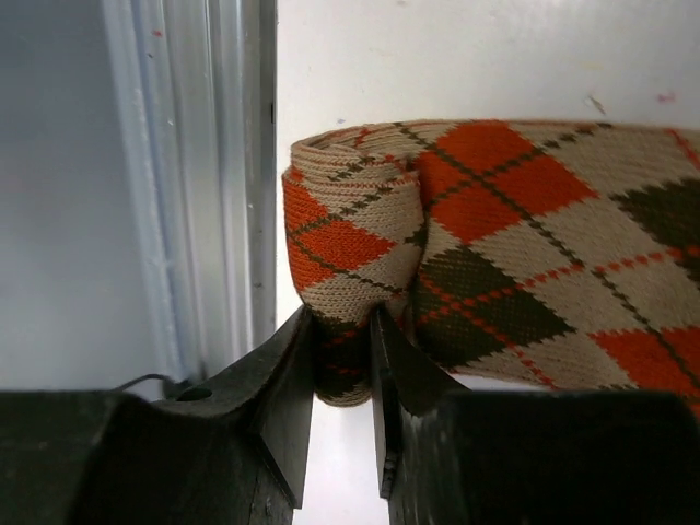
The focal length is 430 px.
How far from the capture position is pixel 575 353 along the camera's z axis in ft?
0.399

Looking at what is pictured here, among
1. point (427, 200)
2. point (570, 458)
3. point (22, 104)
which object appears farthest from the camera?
point (22, 104)

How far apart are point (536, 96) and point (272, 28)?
0.097 meters

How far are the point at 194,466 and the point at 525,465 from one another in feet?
0.121

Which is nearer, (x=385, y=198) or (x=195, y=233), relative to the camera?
(x=385, y=198)

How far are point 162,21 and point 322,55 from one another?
0.283ft

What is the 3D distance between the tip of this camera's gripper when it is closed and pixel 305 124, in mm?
72

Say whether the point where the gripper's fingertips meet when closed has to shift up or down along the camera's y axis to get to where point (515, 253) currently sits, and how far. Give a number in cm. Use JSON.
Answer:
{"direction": "up", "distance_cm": 2.0}

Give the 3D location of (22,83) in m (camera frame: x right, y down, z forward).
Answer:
(-0.218, -0.115, 0.276)

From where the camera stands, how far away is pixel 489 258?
0.124m

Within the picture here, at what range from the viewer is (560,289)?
0.118 m

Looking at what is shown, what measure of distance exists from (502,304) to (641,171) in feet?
0.161

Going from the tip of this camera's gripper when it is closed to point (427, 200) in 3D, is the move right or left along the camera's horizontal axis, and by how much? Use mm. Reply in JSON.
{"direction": "right", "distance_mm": 25}

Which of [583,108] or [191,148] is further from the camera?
[191,148]

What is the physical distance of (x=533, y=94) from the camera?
115 mm

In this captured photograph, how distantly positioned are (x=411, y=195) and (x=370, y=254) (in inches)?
0.80

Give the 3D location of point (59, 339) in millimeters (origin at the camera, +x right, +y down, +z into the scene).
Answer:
(-291, 77, 413)

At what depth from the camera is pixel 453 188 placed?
0.123 meters

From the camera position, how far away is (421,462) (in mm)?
49

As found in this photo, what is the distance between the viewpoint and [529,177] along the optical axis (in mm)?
114

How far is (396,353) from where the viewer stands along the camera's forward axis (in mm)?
98

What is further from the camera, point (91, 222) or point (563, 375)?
point (91, 222)

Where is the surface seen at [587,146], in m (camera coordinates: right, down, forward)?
(0.057, -0.029, 0.107)

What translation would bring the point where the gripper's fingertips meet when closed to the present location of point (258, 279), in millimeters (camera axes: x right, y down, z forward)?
(-44, -9, 62)

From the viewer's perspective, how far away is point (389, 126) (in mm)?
136

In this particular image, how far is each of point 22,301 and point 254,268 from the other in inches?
15.06

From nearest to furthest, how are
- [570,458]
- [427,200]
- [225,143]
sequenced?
1. [570,458]
2. [427,200]
3. [225,143]
